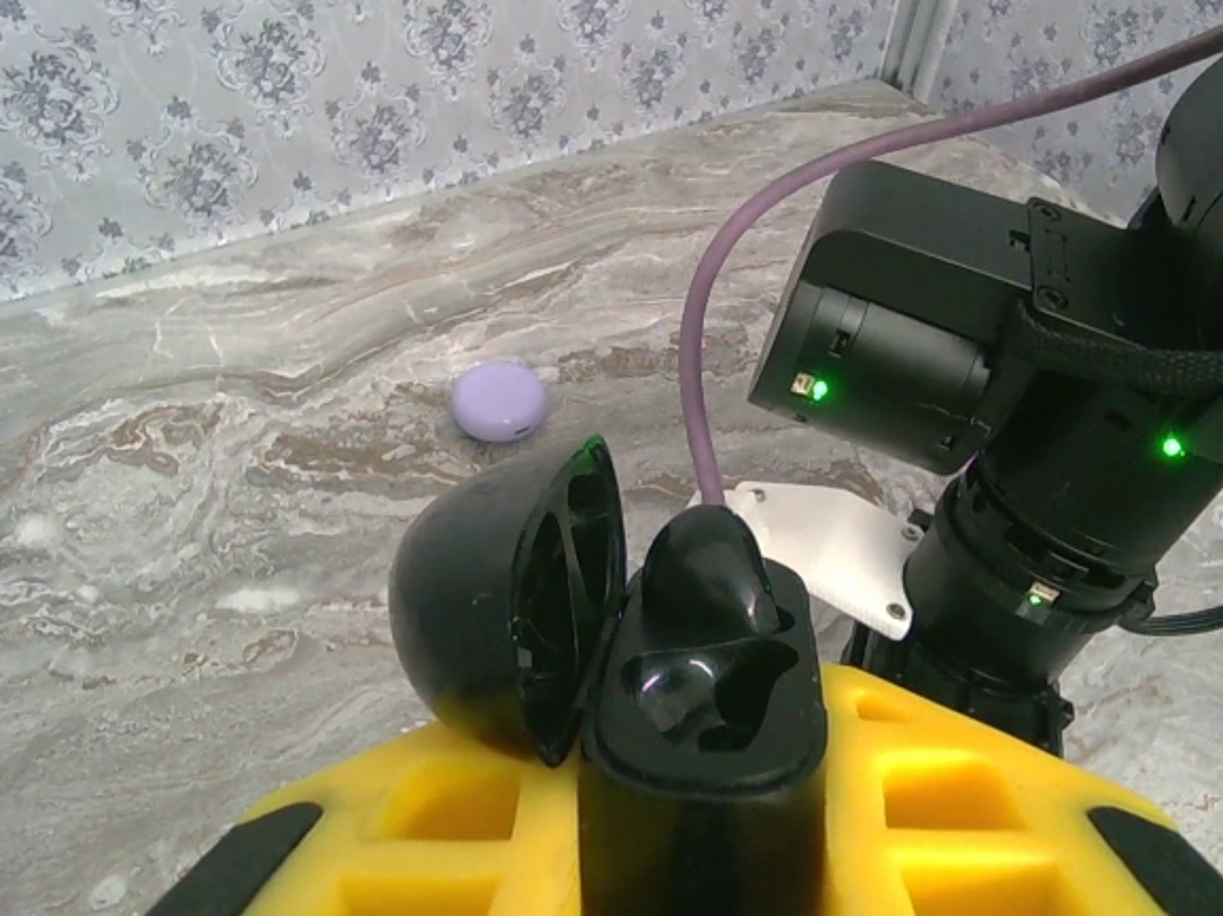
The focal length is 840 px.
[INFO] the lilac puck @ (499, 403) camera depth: 43.2 cm
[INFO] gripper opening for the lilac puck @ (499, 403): 4.9 cm
